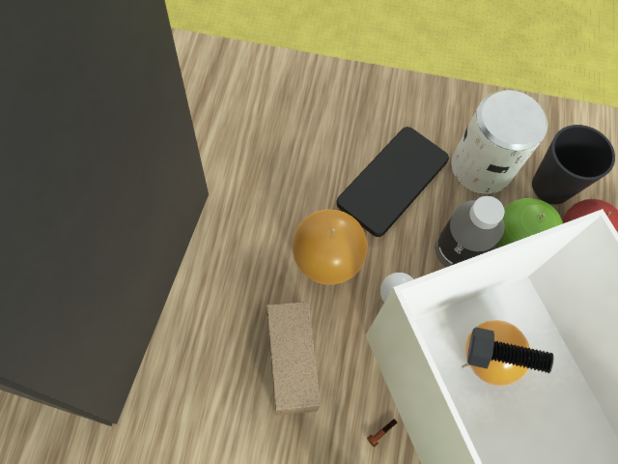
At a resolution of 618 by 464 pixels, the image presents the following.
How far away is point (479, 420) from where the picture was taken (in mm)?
632

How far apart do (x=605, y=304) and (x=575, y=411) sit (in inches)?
5.26

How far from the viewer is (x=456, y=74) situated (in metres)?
1.84

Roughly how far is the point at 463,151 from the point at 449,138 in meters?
0.07

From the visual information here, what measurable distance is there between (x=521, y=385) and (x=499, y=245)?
0.15 m

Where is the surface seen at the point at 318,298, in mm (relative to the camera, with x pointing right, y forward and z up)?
(10, 676, -72)

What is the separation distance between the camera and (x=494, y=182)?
70.2 cm

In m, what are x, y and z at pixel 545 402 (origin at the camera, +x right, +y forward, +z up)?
(0.242, 0.642, -0.175)

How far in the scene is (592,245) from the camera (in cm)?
56.6

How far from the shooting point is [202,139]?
2.444 feet

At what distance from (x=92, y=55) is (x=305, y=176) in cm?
40.1

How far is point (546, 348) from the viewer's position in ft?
2.18

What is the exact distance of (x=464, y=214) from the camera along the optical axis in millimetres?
624

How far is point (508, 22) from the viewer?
1.93m

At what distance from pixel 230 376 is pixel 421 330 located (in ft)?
0.68

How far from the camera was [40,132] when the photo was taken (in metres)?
0.32

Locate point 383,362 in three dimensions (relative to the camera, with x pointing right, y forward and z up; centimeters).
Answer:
(7.5, 62.3, -13.0)

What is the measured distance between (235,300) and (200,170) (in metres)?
0.14
